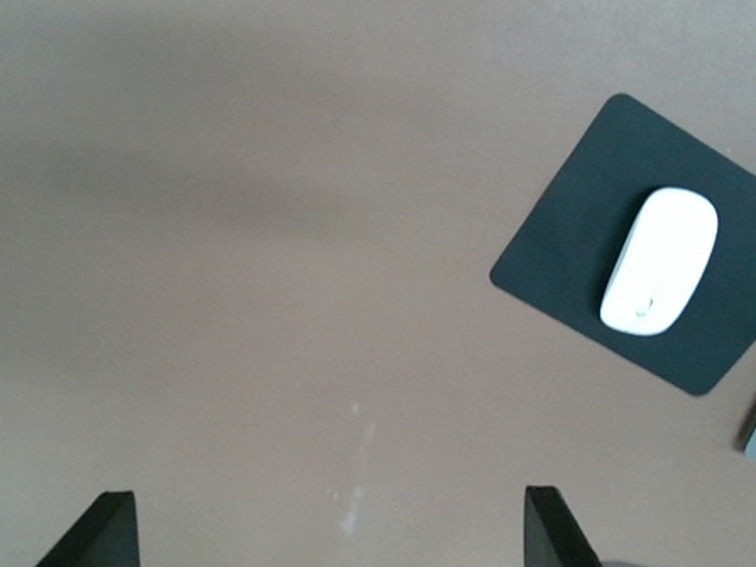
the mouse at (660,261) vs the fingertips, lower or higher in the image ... higher
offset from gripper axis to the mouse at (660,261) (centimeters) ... right 20.9 / up 3.0
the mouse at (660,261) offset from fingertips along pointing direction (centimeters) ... 29.7
